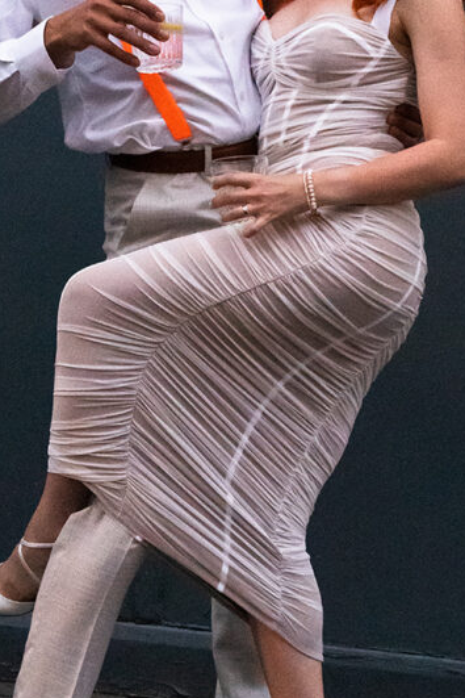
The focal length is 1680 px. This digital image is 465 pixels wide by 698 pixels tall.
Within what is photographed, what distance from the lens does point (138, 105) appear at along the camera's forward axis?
3.30 m

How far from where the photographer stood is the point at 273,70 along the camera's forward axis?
3.26 m

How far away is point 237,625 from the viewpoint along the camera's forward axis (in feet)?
11.7

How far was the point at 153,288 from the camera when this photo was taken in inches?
123

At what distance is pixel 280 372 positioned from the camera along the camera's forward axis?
319 cm

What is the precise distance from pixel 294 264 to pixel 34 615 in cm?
86

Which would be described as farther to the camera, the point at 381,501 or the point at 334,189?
the point at 381,501

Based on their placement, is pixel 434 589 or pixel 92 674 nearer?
pixel 92 674

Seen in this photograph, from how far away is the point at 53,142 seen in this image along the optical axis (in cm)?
417

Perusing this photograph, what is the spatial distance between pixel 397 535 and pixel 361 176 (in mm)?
1288

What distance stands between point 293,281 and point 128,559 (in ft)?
2.06

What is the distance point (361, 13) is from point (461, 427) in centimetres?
124

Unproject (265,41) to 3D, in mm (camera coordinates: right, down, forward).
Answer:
(67, -609, 3314)

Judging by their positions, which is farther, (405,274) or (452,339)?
(452,339)

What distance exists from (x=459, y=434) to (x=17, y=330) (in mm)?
1129

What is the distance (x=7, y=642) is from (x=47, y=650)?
1.04 m

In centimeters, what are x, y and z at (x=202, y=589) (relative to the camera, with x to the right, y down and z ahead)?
(-6, 46, 326)

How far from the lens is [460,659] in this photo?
4.07 m

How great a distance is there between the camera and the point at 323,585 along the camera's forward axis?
4123 mm

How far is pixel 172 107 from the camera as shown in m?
3.25

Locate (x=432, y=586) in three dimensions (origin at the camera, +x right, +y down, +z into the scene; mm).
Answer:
(479, 568, 4070)
